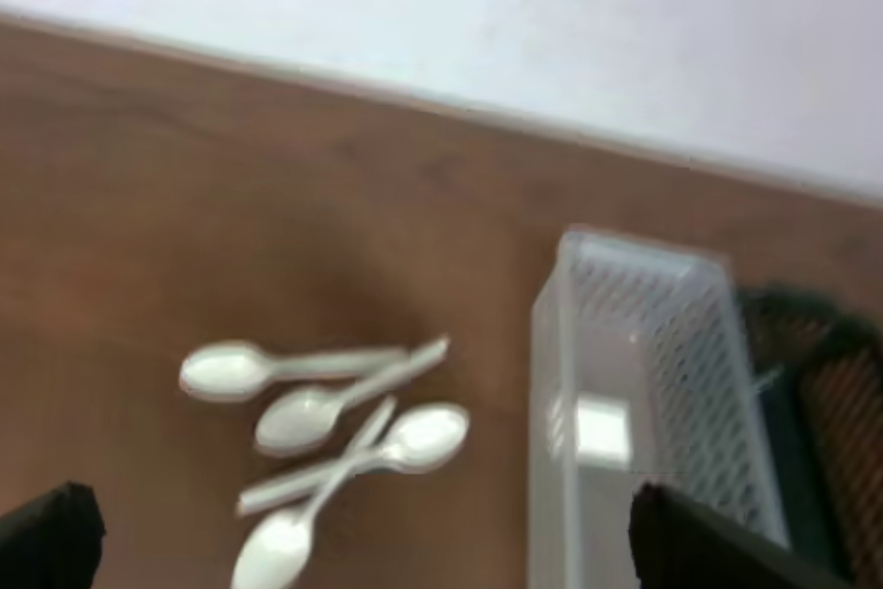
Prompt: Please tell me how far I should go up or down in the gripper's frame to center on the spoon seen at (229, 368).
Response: down by 14.6 centimetres

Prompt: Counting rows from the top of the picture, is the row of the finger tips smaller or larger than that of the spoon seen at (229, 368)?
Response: larger

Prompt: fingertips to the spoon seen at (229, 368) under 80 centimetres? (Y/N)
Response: Y

